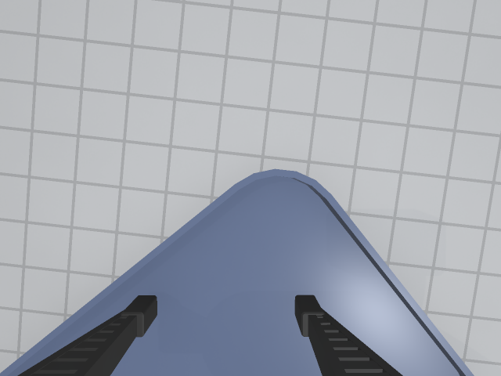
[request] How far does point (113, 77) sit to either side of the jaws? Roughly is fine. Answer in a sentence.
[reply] The lateral shift required before the jaws line up with point (113, 77) is 0.05 metres to the left.
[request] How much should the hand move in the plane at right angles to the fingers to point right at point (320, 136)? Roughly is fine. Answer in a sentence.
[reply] The end effector points straight at point (320, 136) after shifting 0.04 metres to the right and 0.07 metres up.
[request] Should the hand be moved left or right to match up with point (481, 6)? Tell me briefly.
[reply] Point (481, 6) lies to the gripper's right.
